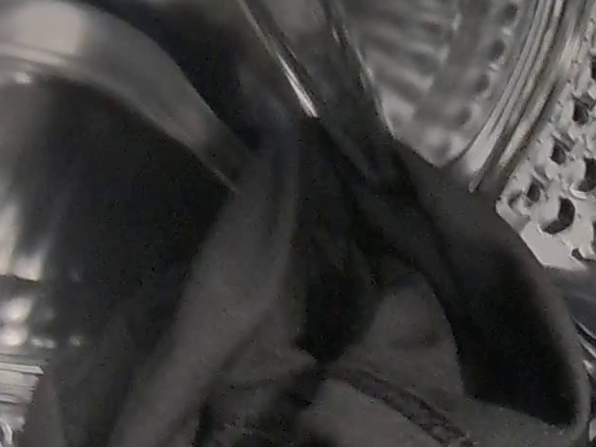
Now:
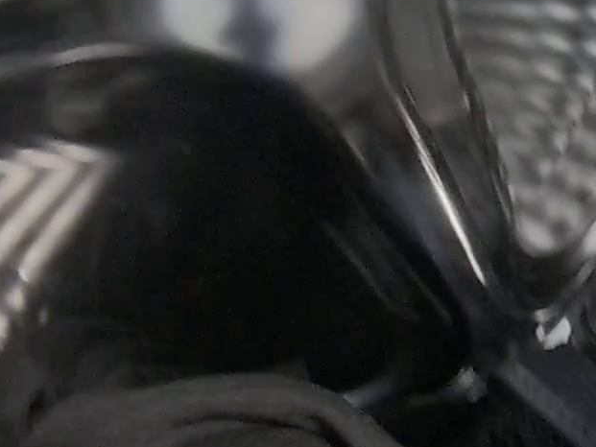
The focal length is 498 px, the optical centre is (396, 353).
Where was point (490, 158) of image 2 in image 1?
[359, 80]
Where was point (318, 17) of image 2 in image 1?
out of view
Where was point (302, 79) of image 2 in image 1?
[164, 9]
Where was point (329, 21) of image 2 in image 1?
out of view
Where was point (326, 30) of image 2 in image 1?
out of view
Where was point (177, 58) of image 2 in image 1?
out of view
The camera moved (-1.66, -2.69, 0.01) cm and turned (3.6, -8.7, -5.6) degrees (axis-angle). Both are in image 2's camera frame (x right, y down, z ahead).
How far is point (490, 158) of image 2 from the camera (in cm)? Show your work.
Same point in image 1: (359, 80)
Lens distortion: too large to triangulate
Depth ≈ 25.3 cm
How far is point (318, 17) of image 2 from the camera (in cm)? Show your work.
Same point in image 1: out of view, so can't triangulate
Depth ≈ 17.7 cm
